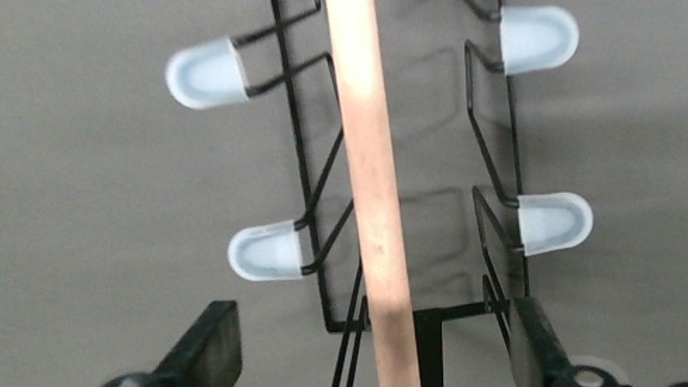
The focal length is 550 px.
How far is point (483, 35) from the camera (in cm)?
32.5
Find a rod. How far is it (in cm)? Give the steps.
Position in the image: (358, 73)
Edges: (346, 154), (393, 148)
Size in the image = √((393 − 346)² + (154 − 148)²) = 47 px
Actual size ≈ 1.4 cm
Distance from the camera = focal length × actual size / size in the image = 550 × 1.4 / 47 = 16.4 cm
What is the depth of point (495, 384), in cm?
36.7
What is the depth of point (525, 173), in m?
0.340
